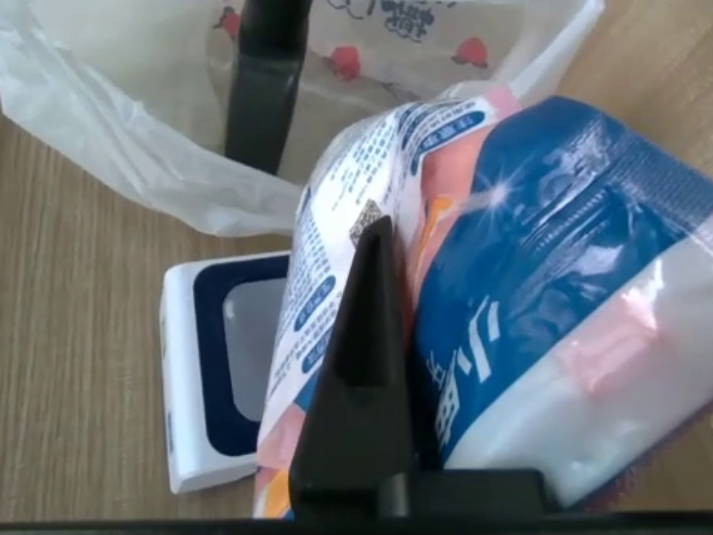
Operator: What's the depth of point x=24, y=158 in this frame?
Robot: 0.274 metres
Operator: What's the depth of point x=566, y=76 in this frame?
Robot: 0.424 metres
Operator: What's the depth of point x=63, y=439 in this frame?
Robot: 0.218 metres
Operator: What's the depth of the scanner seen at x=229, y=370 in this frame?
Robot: 0.200 metres
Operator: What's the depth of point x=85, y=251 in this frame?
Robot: 0.261 metres
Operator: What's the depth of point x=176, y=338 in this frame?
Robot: 0.204 metres
